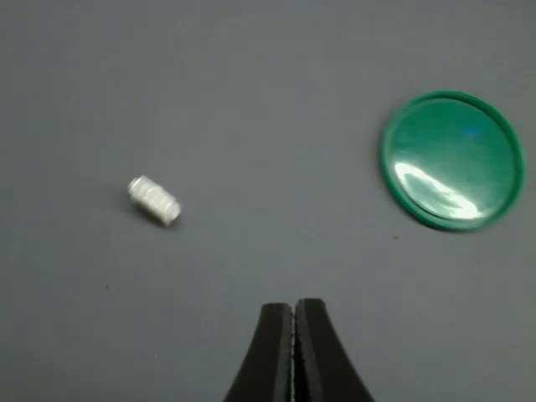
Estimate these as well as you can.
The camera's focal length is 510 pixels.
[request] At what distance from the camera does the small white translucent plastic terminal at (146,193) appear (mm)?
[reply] Its depth is about 277 millimeters.
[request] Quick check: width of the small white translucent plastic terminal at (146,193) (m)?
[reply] 0.015 meters or so.
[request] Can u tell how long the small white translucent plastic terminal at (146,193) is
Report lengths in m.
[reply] Looks like 0.033 meters.
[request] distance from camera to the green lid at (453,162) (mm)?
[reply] It's roughly 313 millimeters from the lens.
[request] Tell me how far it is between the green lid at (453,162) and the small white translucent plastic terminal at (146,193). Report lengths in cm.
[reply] Approximately 18.4 centimeters.
